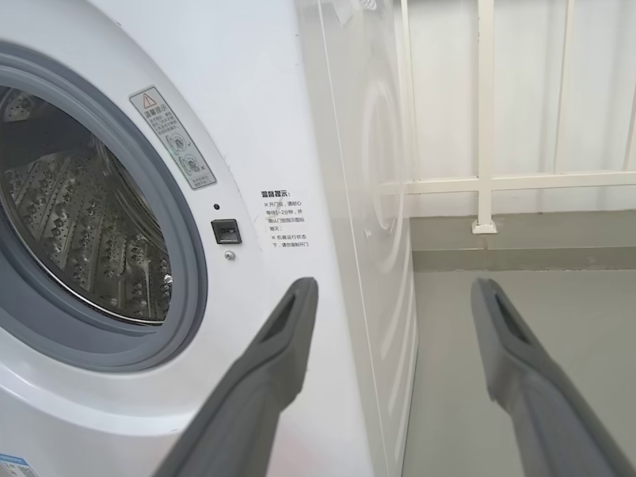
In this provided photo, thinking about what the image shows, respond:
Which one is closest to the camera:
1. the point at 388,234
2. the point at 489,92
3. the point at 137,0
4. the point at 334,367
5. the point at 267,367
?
the point at 267,367

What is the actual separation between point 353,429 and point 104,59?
39.0 centimetres

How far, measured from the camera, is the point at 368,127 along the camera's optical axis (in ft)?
1.383

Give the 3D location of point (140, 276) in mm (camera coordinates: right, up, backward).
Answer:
(-327, -72, -779)

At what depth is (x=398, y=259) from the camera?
1.978 feet

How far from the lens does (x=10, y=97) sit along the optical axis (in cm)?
49.1

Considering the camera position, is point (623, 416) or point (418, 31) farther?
point (418, 31)

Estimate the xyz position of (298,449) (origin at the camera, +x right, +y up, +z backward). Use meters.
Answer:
(-0.022, -0.233, -0.423)

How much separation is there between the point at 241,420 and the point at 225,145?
259 millimetres

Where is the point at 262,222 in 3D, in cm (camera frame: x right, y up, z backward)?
(-4.3, 1.3, -31.9)

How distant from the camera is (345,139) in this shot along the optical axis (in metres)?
0.341

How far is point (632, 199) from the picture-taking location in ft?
3.799

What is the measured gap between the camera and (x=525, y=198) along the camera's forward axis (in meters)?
1.272

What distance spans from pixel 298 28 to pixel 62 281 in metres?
0.510

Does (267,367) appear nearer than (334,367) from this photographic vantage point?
Yes

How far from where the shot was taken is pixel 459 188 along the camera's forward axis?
119.6 centimetres

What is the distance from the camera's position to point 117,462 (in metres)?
0.538

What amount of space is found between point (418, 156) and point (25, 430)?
1.144m

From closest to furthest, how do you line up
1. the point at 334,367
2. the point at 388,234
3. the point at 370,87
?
the point at 334,367 < the point at 370,87 < the point at 388,234

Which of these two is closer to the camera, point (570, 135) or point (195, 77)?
point (195, 77)

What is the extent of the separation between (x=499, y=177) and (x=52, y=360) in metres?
1.148

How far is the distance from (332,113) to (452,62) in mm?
1022

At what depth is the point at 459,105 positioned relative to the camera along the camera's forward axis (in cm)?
118.5
